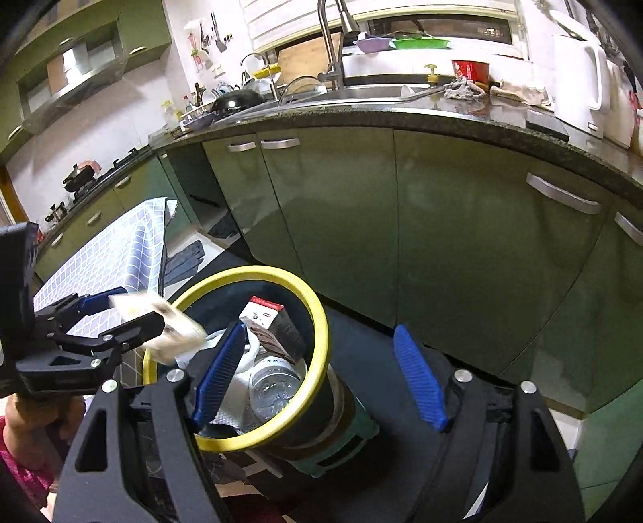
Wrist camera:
Please tell me the depth of point (x=134, y=195) as seen from the camera. Give it in m.
1.301 m
what is distance of point (x=237, y=193) to the camera
Give it in m.
0.908 m
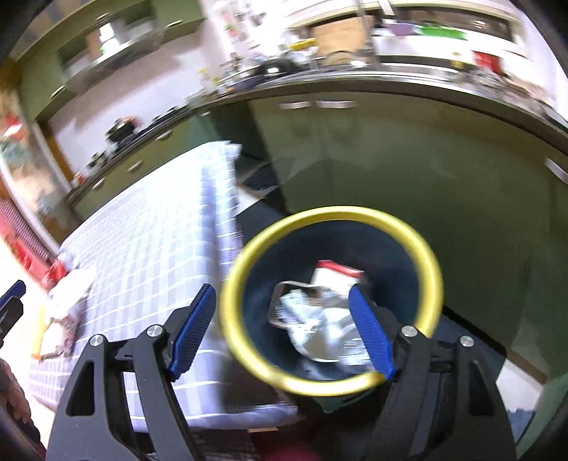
Please tell me the depth of point (x=189, y=384) as seen from the camera. Give it in m.
0.127 m
what is distance of point (x=463, y=191) to the camera
Give it in m.
0.360 m
